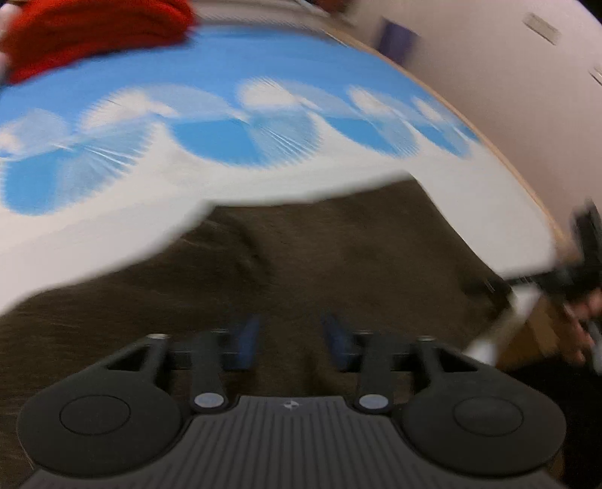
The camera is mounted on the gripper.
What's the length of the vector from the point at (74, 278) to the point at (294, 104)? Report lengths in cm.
49.7 cm
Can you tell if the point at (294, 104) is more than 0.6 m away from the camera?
No
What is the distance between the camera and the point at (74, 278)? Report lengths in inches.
8.6 in
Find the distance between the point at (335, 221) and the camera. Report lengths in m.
0.340 m
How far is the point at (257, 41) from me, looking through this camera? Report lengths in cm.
76.4 cm
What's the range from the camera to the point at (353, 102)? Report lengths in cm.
61.4 cm
